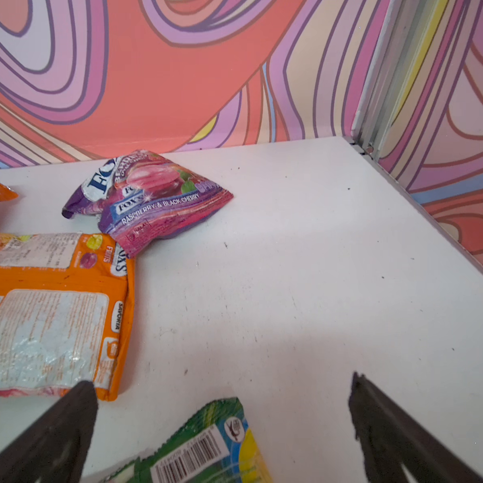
Which horizontal direction in the frame should the gripper slide to line up with the purple pouch at <156, 200>?
left
up or down in the image to move the gripper toward the green pouch at <207, 451>?
down
is the green pouch at <207, 451> down or up from the purple pouch at <156, 200> in the frame
down
to bring the green pouch at <207, 451> to the purple pouch at <156, 200>, closer to camera or farther from camera?
farther
